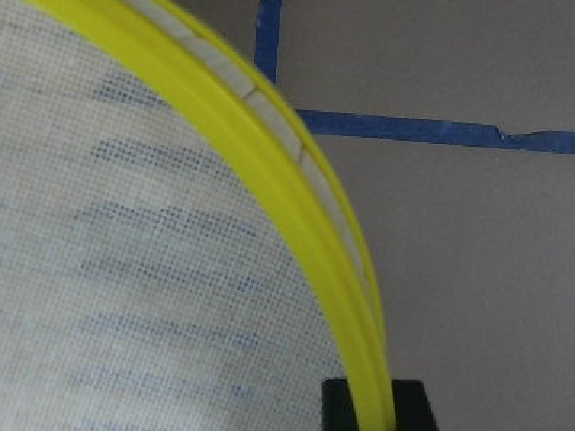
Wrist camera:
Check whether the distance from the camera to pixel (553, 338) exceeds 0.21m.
yes

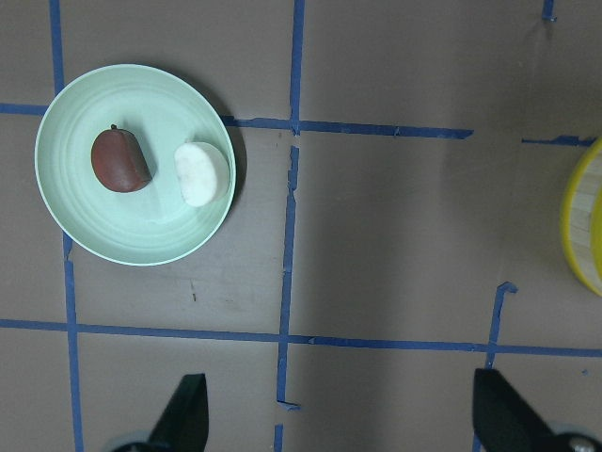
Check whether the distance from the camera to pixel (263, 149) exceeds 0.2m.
yes

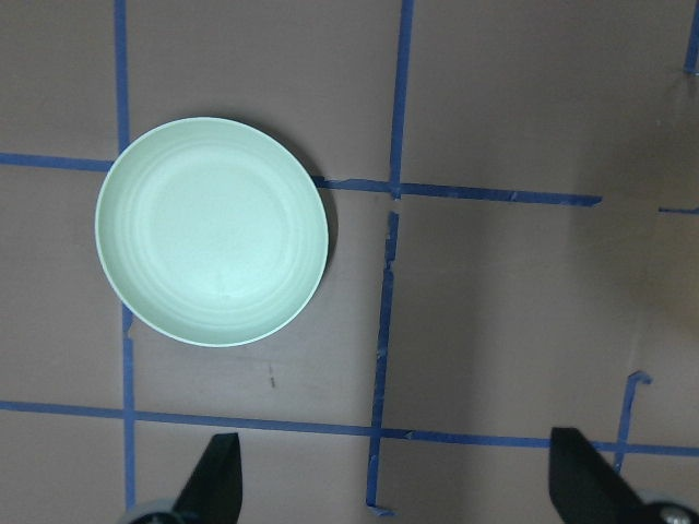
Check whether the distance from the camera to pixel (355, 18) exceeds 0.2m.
yes

